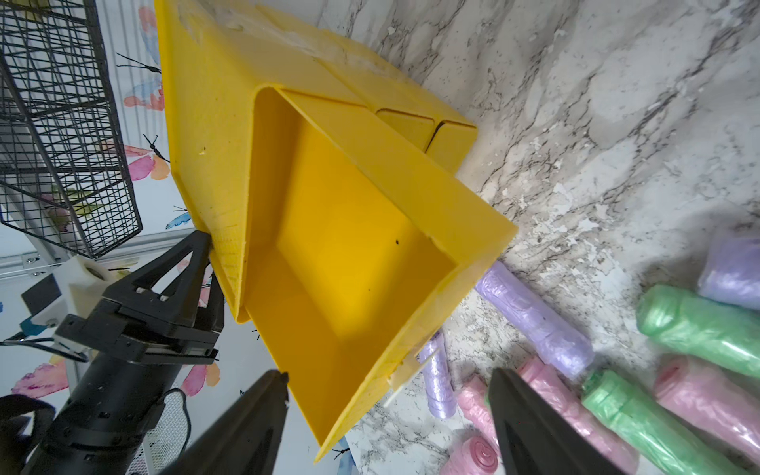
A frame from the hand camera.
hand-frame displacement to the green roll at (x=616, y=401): 184 mm to the right, 115 mm down, 72 mm forward
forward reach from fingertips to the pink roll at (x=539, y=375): 109 mm
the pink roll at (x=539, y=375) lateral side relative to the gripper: right
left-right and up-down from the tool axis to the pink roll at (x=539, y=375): 147 mm to the right, 134 mm down
